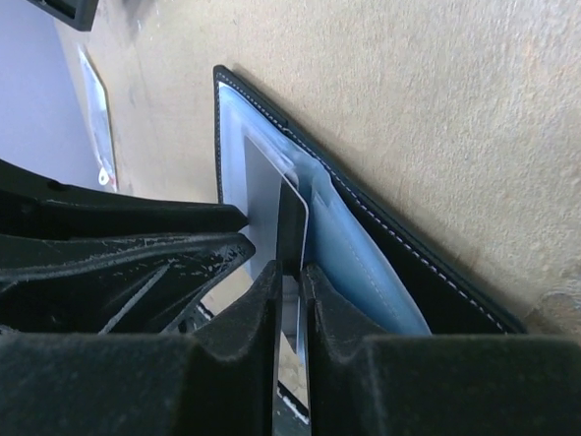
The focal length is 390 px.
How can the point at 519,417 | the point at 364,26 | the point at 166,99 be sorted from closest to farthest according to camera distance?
1. the point at 519,417
2. the point at 364,26
3. the point at 166,99

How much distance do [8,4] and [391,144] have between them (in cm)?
68.4

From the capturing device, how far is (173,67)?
235 millimetres

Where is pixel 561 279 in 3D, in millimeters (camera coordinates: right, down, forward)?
(60, 13, 83)

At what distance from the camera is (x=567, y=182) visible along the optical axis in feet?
0.253

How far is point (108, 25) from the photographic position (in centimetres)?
32.9

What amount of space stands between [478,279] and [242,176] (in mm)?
109

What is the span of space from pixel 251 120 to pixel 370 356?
0.427 feet

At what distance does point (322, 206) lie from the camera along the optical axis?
129 mm

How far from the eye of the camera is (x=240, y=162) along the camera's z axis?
17.3cm

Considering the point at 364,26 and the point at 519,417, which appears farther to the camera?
the point at 364,26

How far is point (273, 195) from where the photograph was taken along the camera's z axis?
0.499ft

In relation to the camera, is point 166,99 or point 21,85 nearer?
point 166,99

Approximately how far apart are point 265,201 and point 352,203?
0.155ft

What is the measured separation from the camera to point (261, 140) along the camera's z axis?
148mm

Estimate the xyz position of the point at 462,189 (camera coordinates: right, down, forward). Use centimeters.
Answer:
(4.4, -0.7, 9.8)

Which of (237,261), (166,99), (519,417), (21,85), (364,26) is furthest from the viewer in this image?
(21,85)

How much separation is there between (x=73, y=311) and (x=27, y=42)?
605 mm

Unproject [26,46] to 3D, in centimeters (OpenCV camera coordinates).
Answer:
(-39.5, -25.5, 58.1)

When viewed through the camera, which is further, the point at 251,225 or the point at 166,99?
the point at 166,99

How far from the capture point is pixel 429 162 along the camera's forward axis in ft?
0.340

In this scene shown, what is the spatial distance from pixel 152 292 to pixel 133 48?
21.4 centimetres

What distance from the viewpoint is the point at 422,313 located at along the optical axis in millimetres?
112
